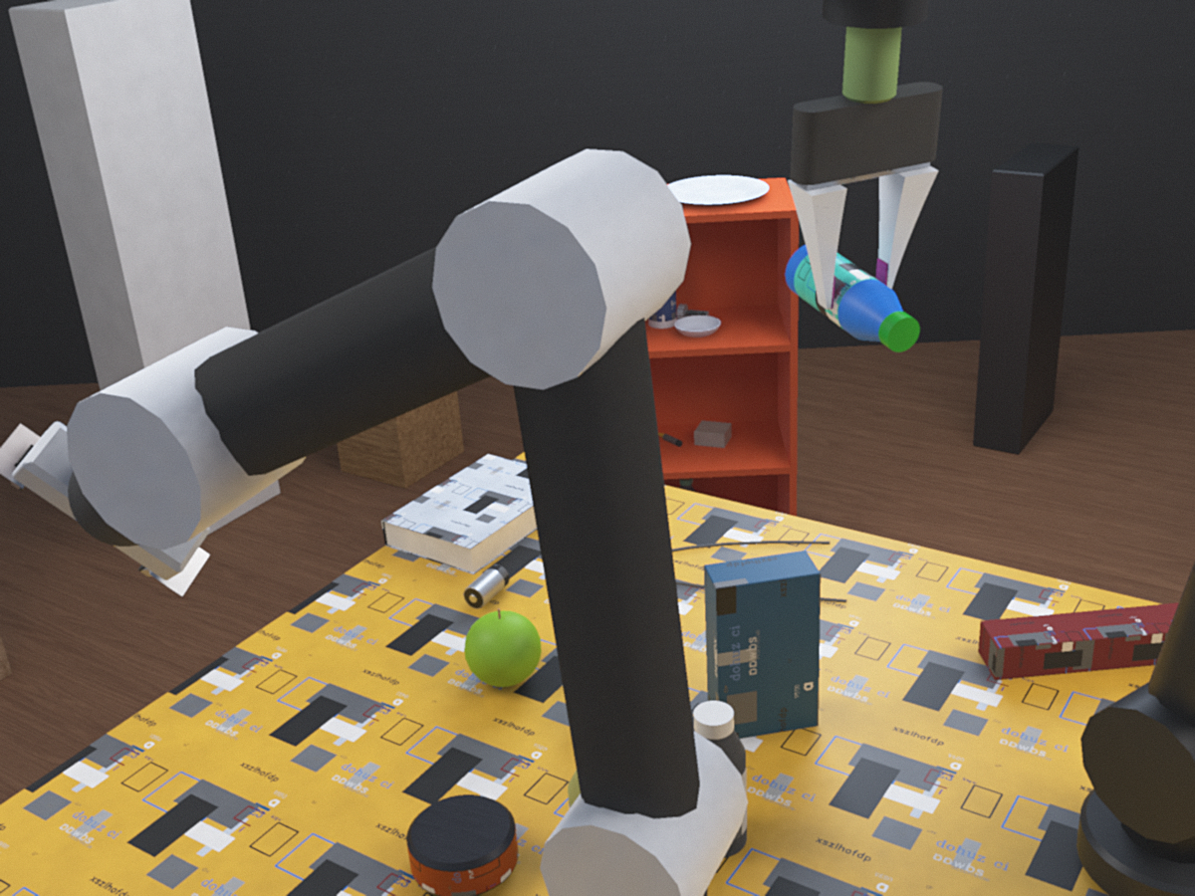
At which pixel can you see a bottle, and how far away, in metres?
(856, 303), 1.071 metres

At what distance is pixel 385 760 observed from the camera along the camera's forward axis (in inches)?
45.84

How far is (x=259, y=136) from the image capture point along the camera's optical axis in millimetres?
4088

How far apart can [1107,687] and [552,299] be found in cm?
81.8

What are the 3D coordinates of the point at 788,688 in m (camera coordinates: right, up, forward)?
(0.165, -0.208, 1.147)

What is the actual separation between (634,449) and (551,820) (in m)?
0.53

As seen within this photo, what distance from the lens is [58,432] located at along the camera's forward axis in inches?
32.46

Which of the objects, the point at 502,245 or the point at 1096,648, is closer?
the point at 502,245

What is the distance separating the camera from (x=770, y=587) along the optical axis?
1099 mm

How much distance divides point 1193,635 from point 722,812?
34.7 cm

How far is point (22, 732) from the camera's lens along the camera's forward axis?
8.930ft

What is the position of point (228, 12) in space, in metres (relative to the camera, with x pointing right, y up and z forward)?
(-1.094, 1.292, 3.929)

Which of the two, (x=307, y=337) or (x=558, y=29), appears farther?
(x=558, y=29)

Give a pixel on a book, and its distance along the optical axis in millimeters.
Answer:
(467, 517), 1491 millimeters

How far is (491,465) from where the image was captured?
1606 mm

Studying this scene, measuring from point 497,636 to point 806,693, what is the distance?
28.4 centimetres

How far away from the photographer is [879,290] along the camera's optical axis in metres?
1.07

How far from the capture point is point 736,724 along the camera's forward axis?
1153 millimetres

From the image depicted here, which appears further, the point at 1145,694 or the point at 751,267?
the point at 751,267
